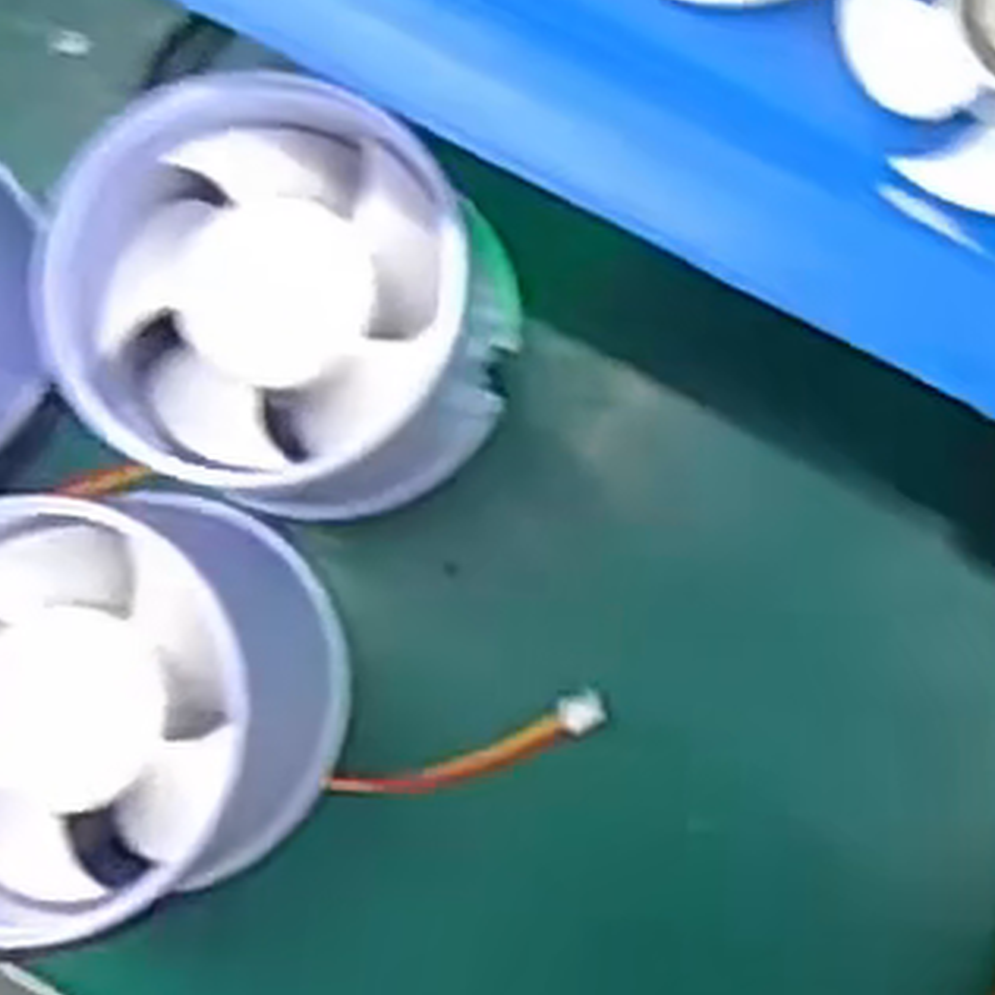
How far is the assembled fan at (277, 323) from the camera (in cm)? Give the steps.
Edges: (32, 295), (518, 295)
Actual size ≈ 6.6 cm
Apparent size = 518 - 32 = 486 px
Focal length ≈ 1860 px
Depth = focal length · actual size / apparent size = 1860 · 6.6 / 486 = 25.3 cm
